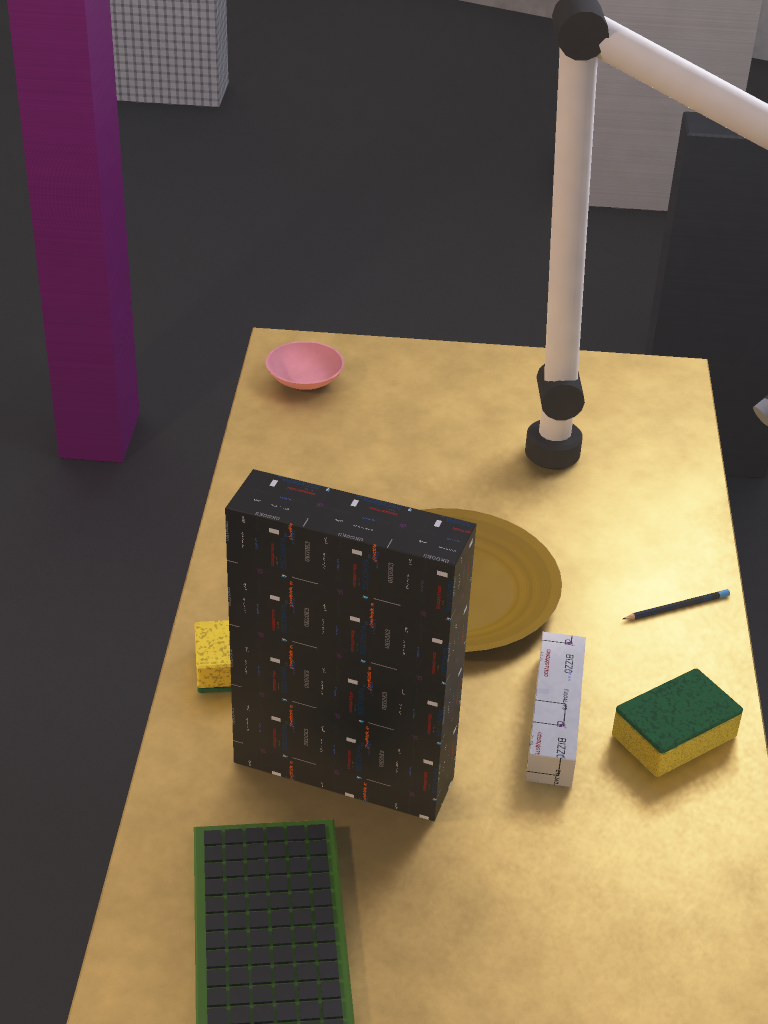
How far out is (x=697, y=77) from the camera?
161.9 centimetres

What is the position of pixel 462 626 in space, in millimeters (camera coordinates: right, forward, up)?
(69, 1408, -101)

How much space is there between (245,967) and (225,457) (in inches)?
29.69

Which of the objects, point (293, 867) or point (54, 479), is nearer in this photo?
point (293, 867)

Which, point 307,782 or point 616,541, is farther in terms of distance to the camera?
point 616,541

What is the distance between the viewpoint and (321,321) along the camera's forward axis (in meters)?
3.628

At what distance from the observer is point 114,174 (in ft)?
9.556

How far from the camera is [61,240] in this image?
287.6cm

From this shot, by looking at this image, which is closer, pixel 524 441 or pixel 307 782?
pixel 307 782

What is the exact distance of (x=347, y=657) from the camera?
4.654 ft

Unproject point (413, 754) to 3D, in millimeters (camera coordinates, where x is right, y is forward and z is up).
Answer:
(27, 1463, -222)

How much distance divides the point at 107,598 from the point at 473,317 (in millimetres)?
1223

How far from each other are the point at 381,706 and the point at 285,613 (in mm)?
123

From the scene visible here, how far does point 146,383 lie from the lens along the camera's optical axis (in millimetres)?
3406

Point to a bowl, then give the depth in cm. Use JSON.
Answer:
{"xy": [304, 364], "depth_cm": 211.3}

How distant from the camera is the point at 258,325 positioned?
3605mm

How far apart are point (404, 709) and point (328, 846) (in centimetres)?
14.9

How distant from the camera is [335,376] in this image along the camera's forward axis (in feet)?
6.745
